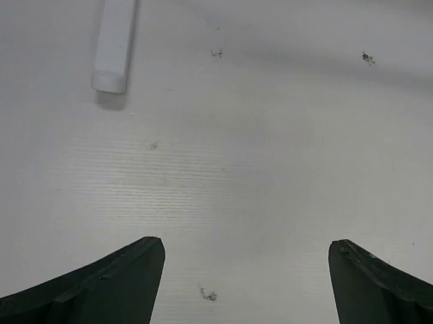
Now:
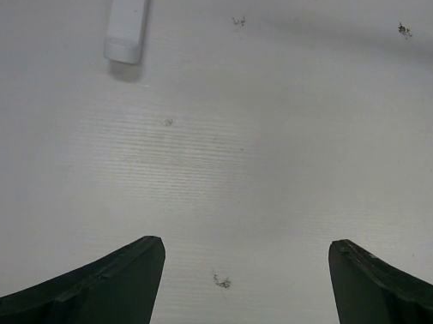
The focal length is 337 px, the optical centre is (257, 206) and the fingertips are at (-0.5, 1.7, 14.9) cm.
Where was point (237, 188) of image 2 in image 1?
[221, 205]
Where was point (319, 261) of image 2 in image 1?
[303, 271]
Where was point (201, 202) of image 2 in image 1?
[187, 220]
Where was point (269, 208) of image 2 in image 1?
[252, 223]
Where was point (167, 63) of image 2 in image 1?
[151, 91]
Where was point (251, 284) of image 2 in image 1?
[237, 296]
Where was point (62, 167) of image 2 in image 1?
[50, 191]
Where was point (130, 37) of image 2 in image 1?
[116, 69]
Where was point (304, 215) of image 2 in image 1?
[286, 229]
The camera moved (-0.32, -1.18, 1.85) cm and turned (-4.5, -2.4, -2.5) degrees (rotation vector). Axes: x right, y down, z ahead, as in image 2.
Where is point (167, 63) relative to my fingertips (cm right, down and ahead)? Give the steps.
In image 1: (151, 91)
Lens distortion: small
Without the rotation = (151, 91) rotated by (4.5, 2.4, 2.5) degrees = (169, 58)
Disparity in y = 58 − 63 = -5 px, too small to triangulate
Depth by eye ≈ 33.4 cm
Right of the camera ≈ -9.0 cm
Down from the camera ≈ -14.4 cm
From the fingertips = (right, down, depth) − fingertips = (-9.0, -14.4, 33.4) − (-0.5, 1.7, 14.9) = (-8.5, -16.1, 18.5) cm
Would the fingertips close on that exact spot? no
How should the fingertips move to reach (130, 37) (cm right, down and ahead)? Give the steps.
In image 1: (116, 69)
Lens distortion: small
Without the rotation = (116, 69) rotated by (4.5, 2.4, 2.5) degrees = (134, 34)
Disparity in x = 134 − 130 = 4 px, too small to triangulate
Depth by eye ≈ 31.1 cm
Right of the camera ≈ -11.9 cm
Down from the camera ≈ -15.9 cm
From the fingertips = (right, down, depth) − fingertips = (-11.9, -15.9, 31.1) − (-0.5, 1.7, 14.9) = (-11.4, -17.6, 16.2) cm
Would the fingertips close on that exact spot? no
